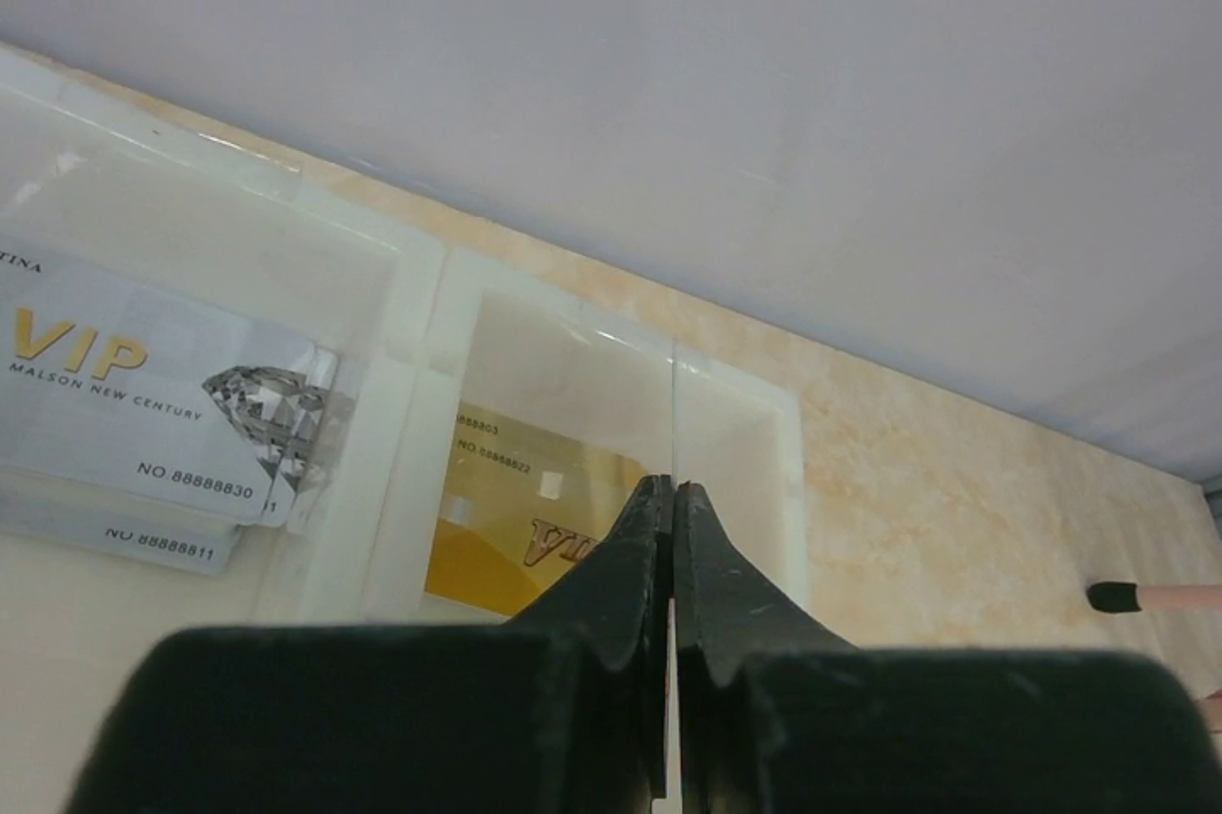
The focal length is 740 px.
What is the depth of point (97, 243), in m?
0.172
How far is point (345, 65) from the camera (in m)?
0.238
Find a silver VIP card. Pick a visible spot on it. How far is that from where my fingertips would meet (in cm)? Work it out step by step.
Where the fingertips would meet: pixel (670, 502), depth ~ 14.9 cm
Silver VIP card: pixel (121, 389), depth ~ 17.4 cm
Forward = object depth - fingertip depth = 17.4 - 14.9 = 2.5 cm
Right of the fingertips ~ -13.2 cm
Down from the fingertips ~ -2.4 cm
Total distance = sqrt(forward**2 + right**2 + down**2) = sqrt(2.5**2 + (-13.2)**2 + (-2.4)**2) = 13.6 cm
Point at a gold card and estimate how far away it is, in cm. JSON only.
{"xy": [535, 487], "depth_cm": 23.5}
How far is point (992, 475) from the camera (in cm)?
45.1
